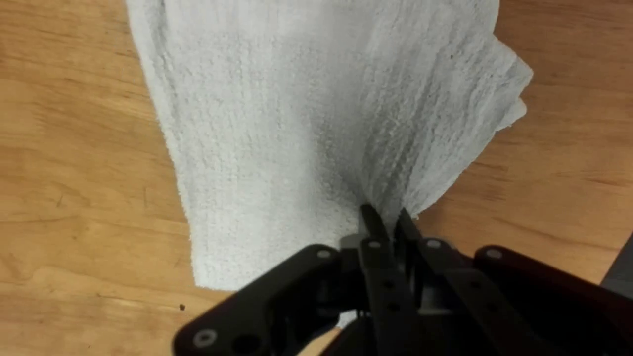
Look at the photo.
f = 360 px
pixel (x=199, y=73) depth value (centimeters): 16.9
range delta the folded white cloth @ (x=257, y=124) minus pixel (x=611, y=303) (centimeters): 8.0
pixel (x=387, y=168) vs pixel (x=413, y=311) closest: pixel (x=413, y=311)
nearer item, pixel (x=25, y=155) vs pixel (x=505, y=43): pixel (x=505, y=43)
